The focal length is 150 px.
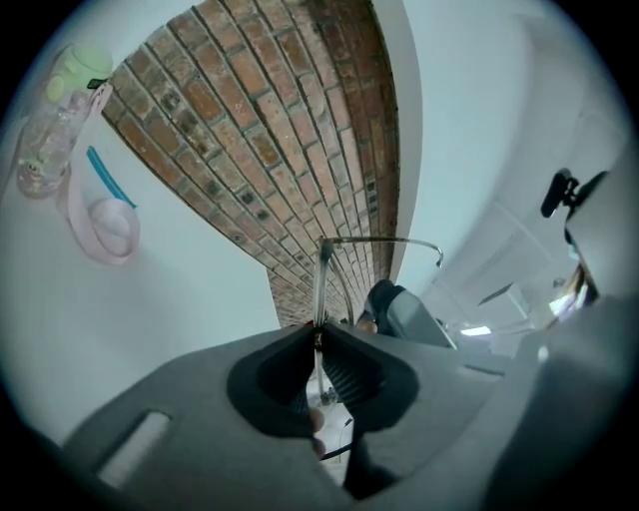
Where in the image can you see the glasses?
(320,283)

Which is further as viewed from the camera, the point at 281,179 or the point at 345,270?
the point at 345,270

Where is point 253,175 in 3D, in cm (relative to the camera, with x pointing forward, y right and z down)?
(36.6, -18.4, -21.7)

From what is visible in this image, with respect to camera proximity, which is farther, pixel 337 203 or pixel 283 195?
pixel 337 203

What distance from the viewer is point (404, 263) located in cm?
100.4

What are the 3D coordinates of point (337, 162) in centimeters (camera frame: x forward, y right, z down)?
(44.3, 5.7, -29.8)

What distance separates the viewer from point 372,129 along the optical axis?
39.4 centimetres

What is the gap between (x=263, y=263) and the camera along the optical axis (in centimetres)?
63.3

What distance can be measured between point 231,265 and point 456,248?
2013 mm

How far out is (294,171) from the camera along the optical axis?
1.343ft

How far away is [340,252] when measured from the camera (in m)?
0.838

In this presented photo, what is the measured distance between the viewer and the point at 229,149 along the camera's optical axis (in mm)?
293

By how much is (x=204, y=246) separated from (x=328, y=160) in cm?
43.9

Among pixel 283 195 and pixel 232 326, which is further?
pixel 283 195

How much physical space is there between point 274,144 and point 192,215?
0.294 metres

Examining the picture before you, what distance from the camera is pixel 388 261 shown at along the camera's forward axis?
1.259 metres

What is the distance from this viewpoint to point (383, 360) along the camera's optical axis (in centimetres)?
5.7

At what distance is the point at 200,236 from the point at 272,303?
330 millimetres
